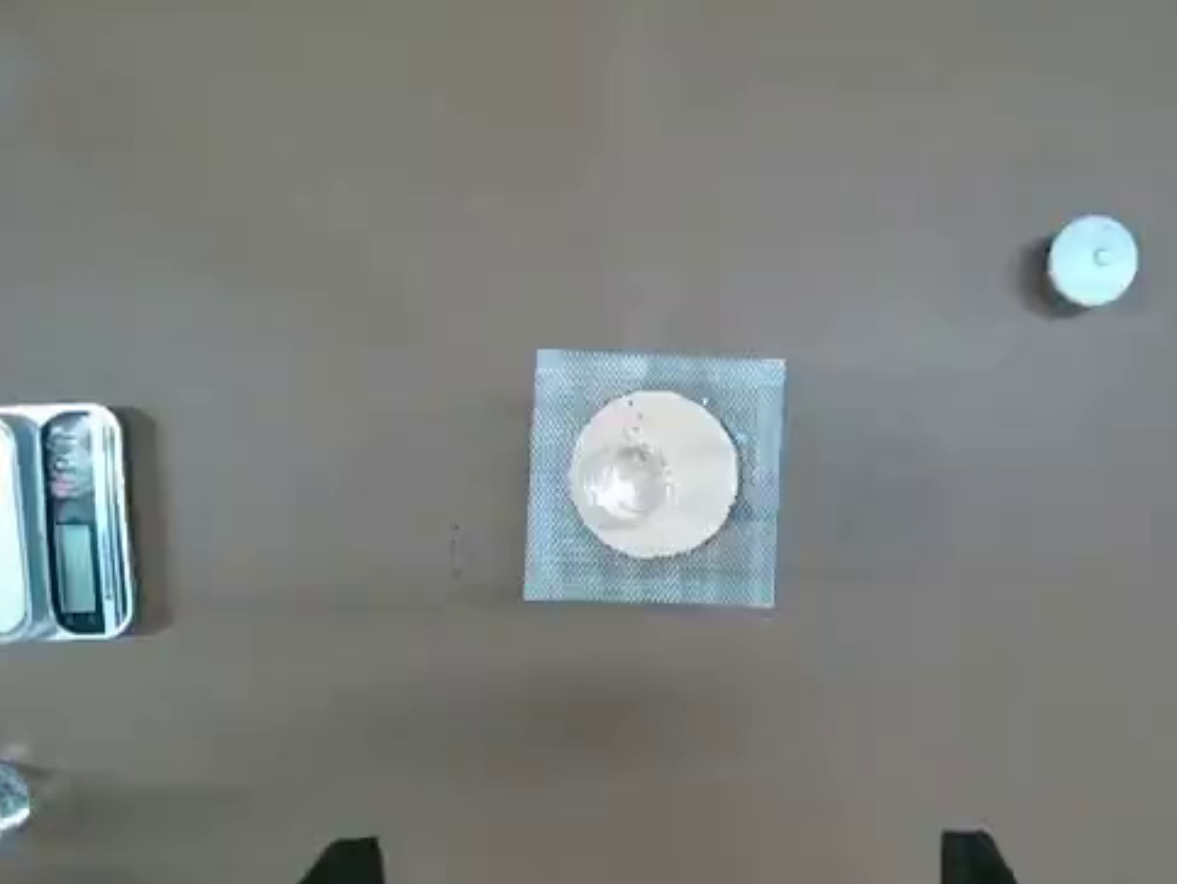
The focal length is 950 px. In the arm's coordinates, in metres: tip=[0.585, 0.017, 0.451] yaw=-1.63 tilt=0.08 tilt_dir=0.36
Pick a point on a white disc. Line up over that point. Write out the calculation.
White disc: pixel (650, 477)
Where the gripper would land: (731, 592)
Offset right in the image ≈ -0.040 m
Offset up in the image ≈ 0.059 m
Image right, in the arm's axes = (cos(yaw), sin(yaw)) = (cos(-1.63), sin(-1.63)) = (-0.059, -0.998)
Image up, in the arm's axes = (-sin(yaw), cos(yaw)) = (0.998, -0.059)
Move = offset right · image right + offset up · image up = -0.040 · (-0.059, -0.998) + 0.059 · (0.998, -0.059) = (0.061, 0.036) m
New position = tip + move = (0.585, 0.017) + (0.061, 0.036) = (0.646, 0.053) m
Distance to move = √(0.061² + 0.036²) = 0.071 m
Already lined up (within 0.02 m)? 0.071 ≥ 0.02, so no
